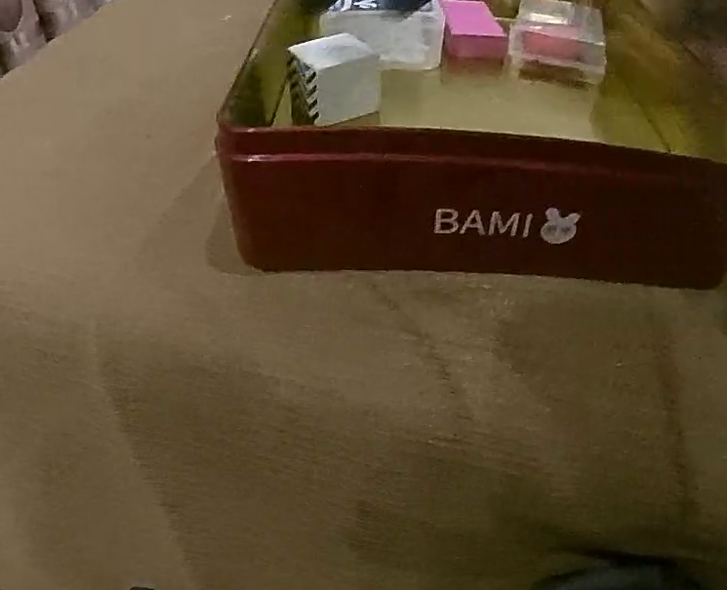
[INFO] the glossy red rectangular tin box @ (493,211) camera range: 17 cm
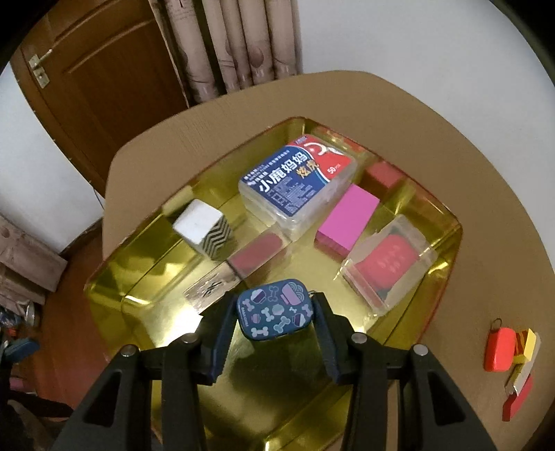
[INFO] the blue-and-red floss box @ (295,180) camera range: 16 cm
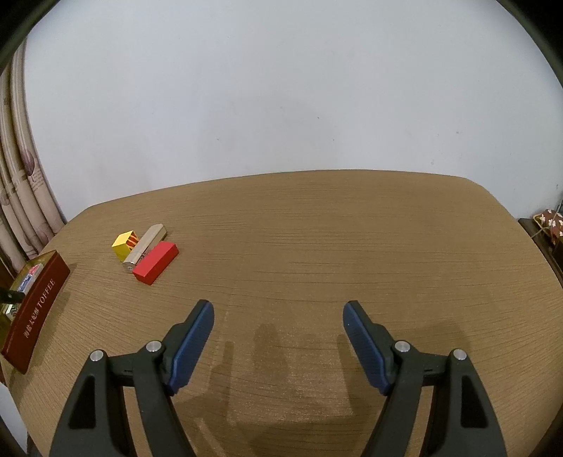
[INFO] the yellow cube @ (123,244) camera range: 27 cm
